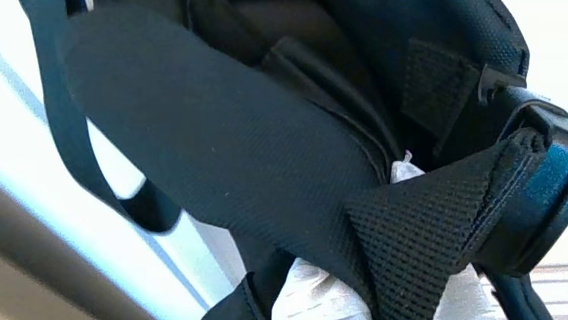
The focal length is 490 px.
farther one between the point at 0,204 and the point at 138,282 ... point at 138,282
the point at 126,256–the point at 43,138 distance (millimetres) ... 210
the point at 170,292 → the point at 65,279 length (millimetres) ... 129
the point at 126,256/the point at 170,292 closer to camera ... point at 126,256
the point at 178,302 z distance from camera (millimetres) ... 684
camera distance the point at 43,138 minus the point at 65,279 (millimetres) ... -203
